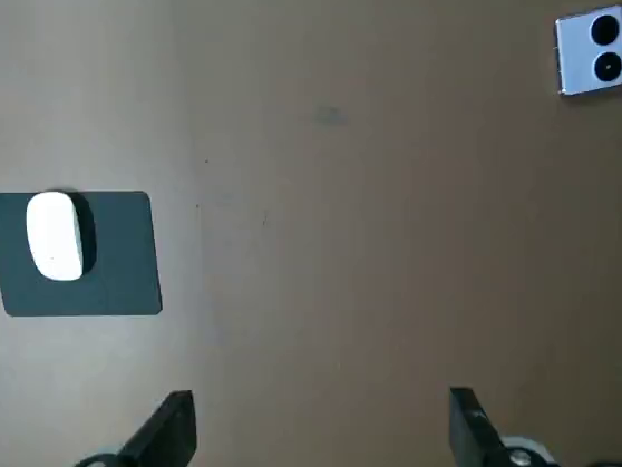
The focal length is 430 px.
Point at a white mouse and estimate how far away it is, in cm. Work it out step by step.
Pixel: (51, 216)
Endpoints: (47, 191), (60, 279)
Size in the image = sqrt((60 - 47)^2 + (279 - 191)^2) = 89 px
Actual size ≈ 11.2 cm
Depth = focal length * actual size / size in the image = 430 * 11.2 / 89 = 54.1 cm
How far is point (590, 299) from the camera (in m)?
0.564
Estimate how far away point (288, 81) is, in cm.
50.8
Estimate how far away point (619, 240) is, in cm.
54.7
